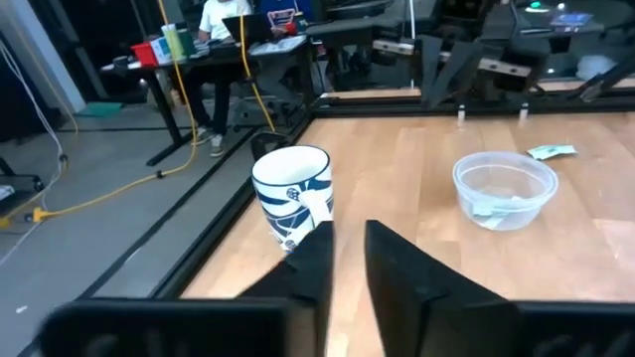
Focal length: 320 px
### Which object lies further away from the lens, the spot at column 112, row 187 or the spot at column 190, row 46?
The spot at column 112, row 187

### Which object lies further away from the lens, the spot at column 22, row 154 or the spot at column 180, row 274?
The spot at column 22, row 154

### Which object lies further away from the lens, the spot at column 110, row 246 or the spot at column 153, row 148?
The spot at column 153, row 148

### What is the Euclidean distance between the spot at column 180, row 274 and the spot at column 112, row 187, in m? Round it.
About 2.6 m

